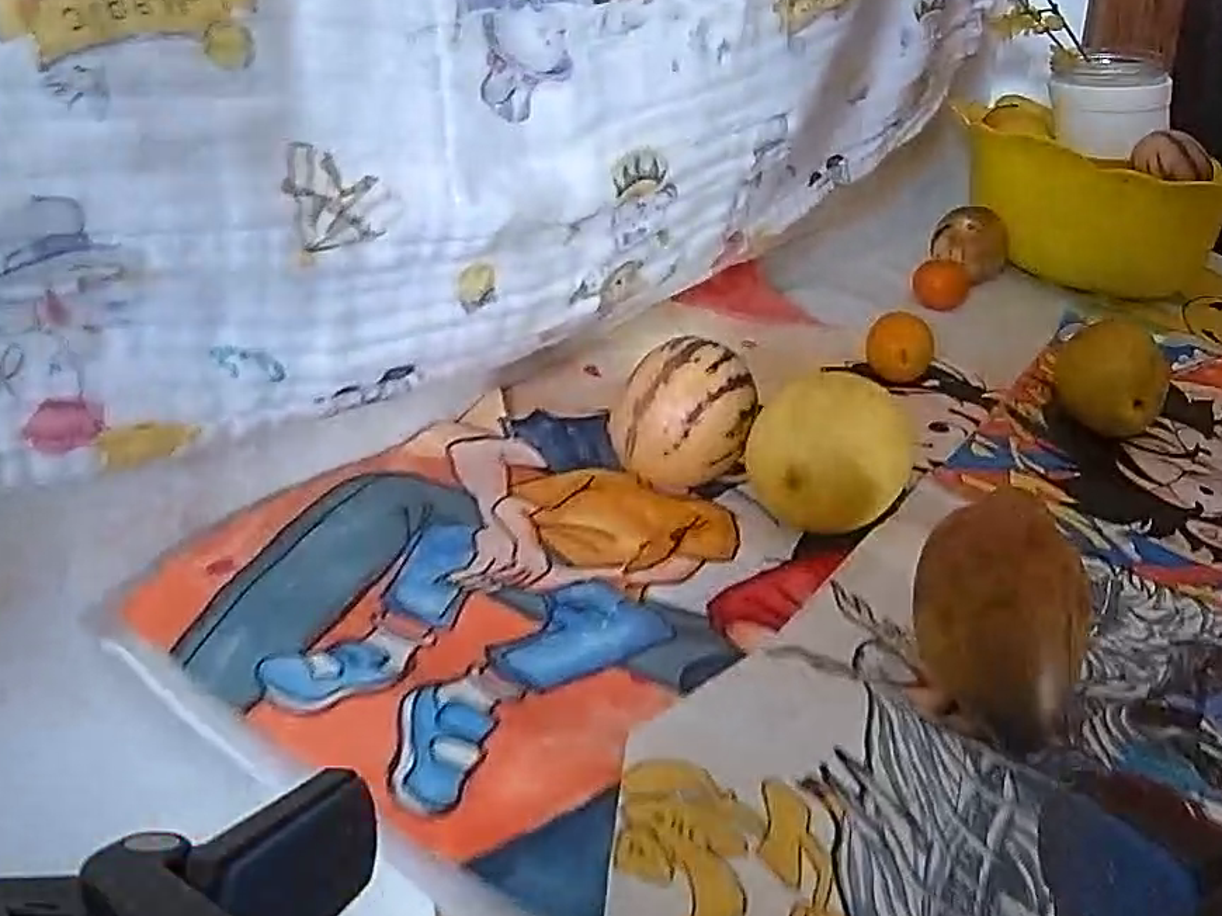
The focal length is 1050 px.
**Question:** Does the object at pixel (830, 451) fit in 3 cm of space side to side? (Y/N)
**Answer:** N

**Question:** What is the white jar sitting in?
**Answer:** The yellow bowl

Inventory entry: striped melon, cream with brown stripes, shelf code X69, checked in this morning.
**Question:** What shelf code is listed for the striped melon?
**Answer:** X69

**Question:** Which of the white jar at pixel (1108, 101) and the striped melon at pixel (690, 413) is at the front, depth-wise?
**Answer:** the striped melon

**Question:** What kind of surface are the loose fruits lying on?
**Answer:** They are lying on a surface covered with colourful cartoon-style illustrations.

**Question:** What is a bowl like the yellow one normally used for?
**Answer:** It is normally used for holding or serving food such as fruit.

